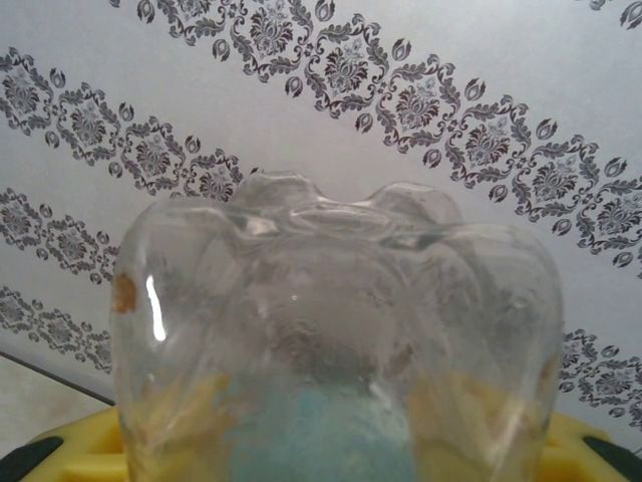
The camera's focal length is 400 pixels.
Depth of the patterned wall at (421, 70) from the viewer?
27.7 centimetres
I'm trying to figure out if the spot at pixel (121, 189) or the spot at pixel (3, 370) is closer to the camera. Which?
The spot at pixel (121, 189)
i need the depth for the spot at pixel (513, 94)
27.5 centimetres
Of the spot at pixel (627, 425) and the spot at pixel (82, 393), which sits deeper in the scene?
The spot at pixel (82, 393)
